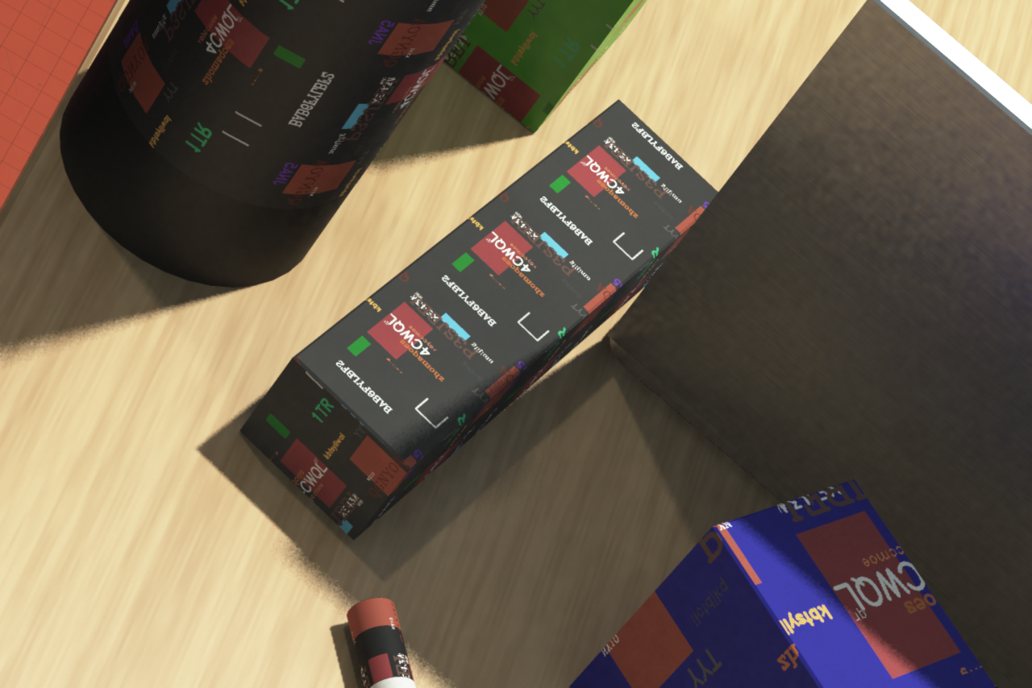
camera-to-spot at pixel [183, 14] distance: 112.1 centimetres
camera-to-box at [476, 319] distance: 116.8 centimetres
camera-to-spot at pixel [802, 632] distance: 107.8 centimetres
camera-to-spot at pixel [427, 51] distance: 111.6 centimetres
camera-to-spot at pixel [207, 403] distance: 115.2 centimetres
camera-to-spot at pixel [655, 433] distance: 123.4 centimetres
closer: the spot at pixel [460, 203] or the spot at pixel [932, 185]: the spot at pixel [932, 185]
